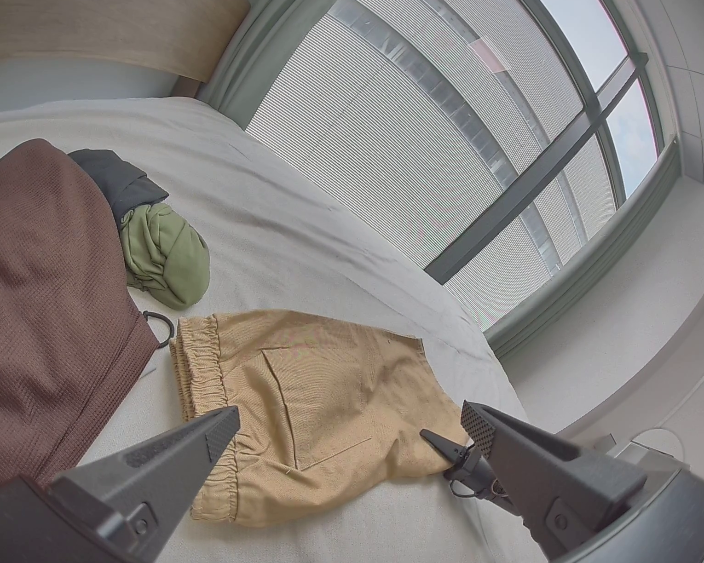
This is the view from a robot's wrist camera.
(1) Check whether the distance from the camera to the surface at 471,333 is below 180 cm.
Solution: Yes
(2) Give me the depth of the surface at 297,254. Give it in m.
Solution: Close to 0.455 m.
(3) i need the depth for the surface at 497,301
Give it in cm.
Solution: The surface at 497,301 sits about 162.0 cm away.
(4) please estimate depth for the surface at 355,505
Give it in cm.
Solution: About 18.7 cm.
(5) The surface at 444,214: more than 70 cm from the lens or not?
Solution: Yes
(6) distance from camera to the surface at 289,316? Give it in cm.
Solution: Maybe 26.5 cm.
